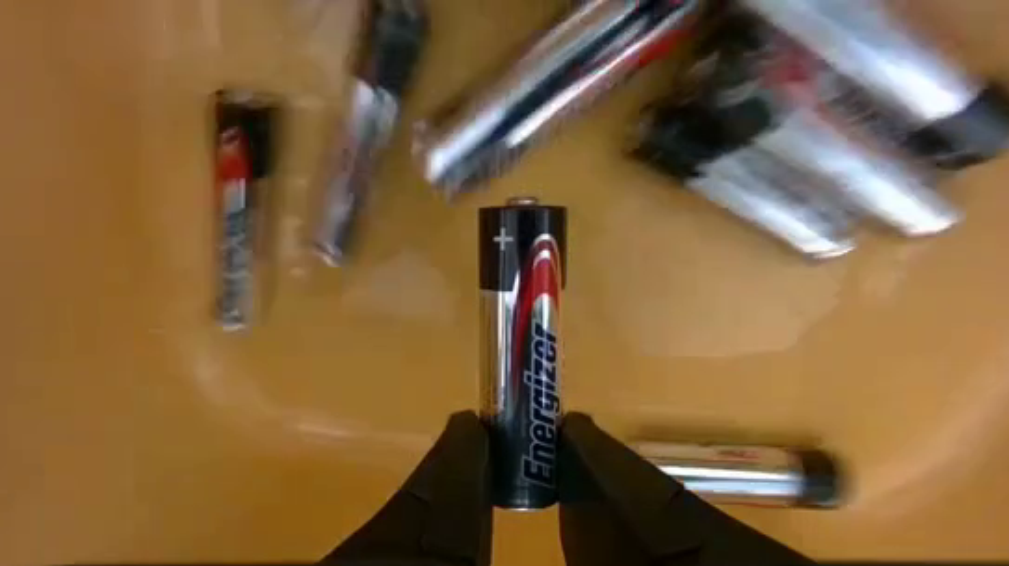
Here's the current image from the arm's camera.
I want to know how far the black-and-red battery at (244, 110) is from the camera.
10.4 cm
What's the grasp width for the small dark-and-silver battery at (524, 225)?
1.3 cm
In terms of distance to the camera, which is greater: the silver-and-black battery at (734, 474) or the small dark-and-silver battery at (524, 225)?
the silver-and-black battery
